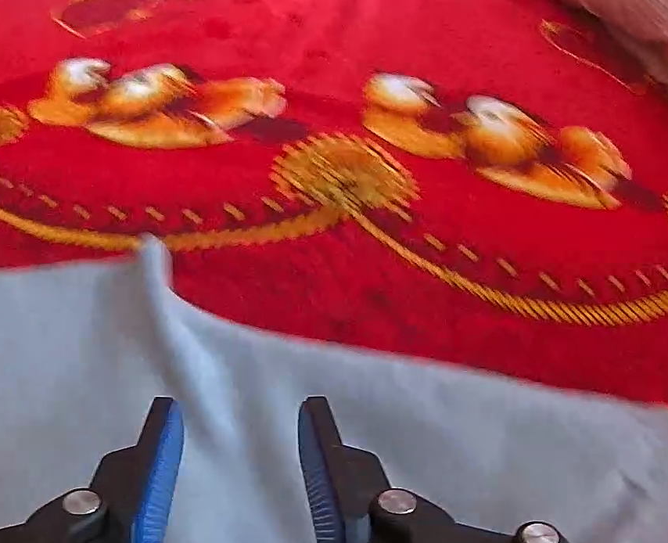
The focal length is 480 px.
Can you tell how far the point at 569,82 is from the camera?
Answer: 0.409 meters
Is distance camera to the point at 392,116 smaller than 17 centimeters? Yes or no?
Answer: No
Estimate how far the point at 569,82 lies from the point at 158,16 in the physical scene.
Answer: 0.430 meters
